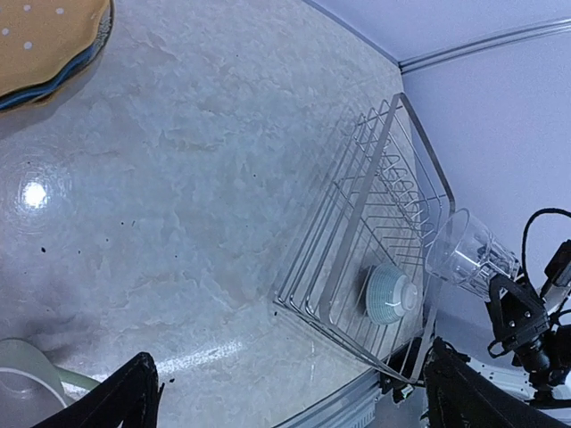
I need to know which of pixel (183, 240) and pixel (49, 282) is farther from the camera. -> Pixel (183, 240) is more distant.
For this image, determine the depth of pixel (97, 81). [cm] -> The depth is 25.8 cm.
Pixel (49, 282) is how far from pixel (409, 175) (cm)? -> Roughly 73.0 cm.
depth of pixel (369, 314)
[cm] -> It's about 49.6 cm away.
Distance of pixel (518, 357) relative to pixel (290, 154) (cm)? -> Approximately 41.2 cm.
